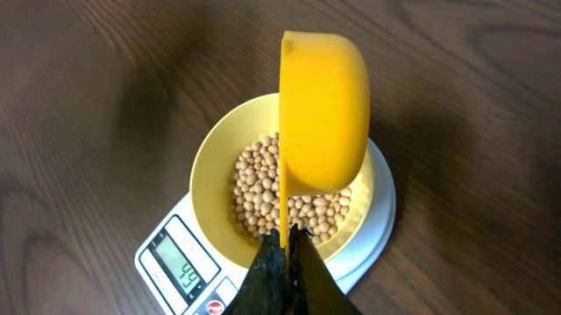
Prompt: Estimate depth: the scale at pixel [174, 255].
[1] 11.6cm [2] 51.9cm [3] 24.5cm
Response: 3

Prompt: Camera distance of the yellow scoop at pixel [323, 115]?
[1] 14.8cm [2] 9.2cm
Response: 2

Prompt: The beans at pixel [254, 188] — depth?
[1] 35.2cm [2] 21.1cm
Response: 2

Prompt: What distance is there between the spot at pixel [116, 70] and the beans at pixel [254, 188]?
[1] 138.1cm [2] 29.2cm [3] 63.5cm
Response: 2

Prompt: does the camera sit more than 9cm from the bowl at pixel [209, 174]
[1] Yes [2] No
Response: 1

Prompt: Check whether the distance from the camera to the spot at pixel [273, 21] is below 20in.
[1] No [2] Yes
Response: 2

